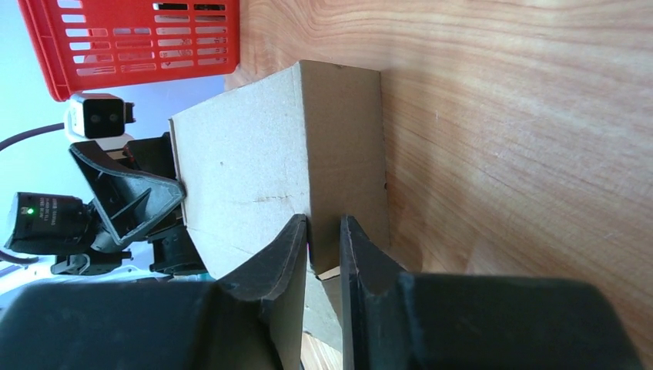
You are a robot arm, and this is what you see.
Prompt: Which way is the cardboard located at (279, 153), left or right of the gripper jaws?
Response: Left.

Prompt: For this image, determine the depth of the cardboard located at (279, 153).
Response: 6 inches.

